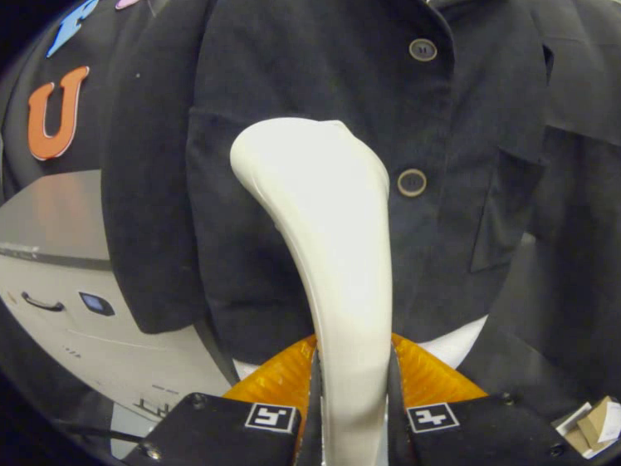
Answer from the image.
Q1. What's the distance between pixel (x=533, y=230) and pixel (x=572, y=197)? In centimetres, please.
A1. ~18.8 centimeters

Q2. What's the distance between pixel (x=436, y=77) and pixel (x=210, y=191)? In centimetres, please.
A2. ~18.9 centimeters

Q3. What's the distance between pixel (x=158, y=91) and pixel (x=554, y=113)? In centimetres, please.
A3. ~81.9 centimeters

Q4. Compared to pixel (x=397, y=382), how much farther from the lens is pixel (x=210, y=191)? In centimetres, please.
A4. 8.5 centimeters.

